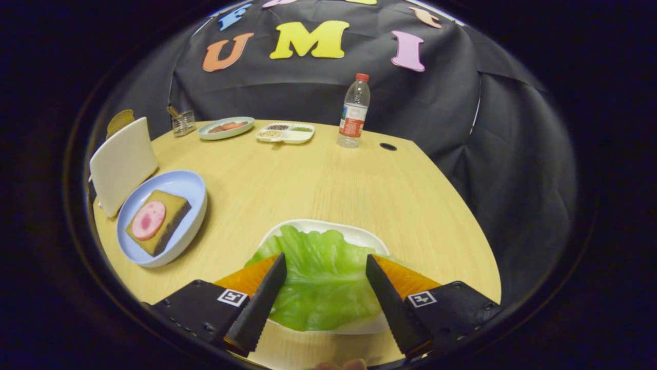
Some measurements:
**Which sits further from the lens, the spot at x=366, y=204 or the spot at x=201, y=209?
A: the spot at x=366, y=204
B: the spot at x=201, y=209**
A: the spot at x=366, y=204

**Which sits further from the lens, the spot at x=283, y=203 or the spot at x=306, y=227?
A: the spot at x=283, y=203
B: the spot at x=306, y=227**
A: the spot at x=283, y=203

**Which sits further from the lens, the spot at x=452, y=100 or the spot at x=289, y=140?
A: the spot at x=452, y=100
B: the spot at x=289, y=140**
A: the spot at x=452, y=100

